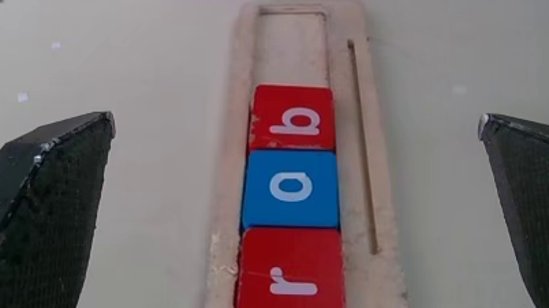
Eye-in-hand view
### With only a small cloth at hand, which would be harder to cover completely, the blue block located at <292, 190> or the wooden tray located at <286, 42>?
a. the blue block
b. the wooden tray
b

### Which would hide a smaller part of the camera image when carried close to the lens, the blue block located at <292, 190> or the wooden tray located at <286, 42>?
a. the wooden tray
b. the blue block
b

